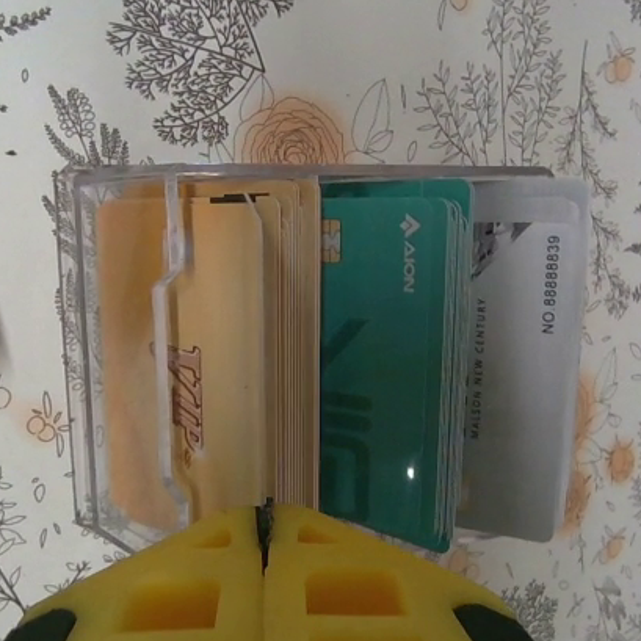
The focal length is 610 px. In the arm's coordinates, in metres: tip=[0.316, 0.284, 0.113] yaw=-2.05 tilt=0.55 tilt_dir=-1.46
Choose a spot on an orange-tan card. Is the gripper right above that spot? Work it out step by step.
Orange-tan card: pixel (220, 339)
Where the gripper would land: (123, 407)
Offset right in the picture ≈ 0.019 m
Offset up in the picture ≈ 0.020 m
Picture right, in the arm's axes = (cos(yaw), sin(yaw)) = (cos(-2.05), sin(-2.05)) = (-0.461, -0.887)
Picture up, in the arm's axes = (-sin(yaw), cos(yaw)) = (0.887, -0.461)
Move = offset right × picture right + offset up × picture up = 0.019 × (-0.461, -0.887) + 0.020 × (0.887, -0.461) = (0.009, -0.026) m
New position = tip + move = (0.316, 0.284) + (0.009, -0.026) = (0.325, 0.258) m
Length of the move = √(0.009² + (-0.026)²) = 0.028 m
Lined up (within 0.02 m)? 0.028 ≥ 0.02, so no
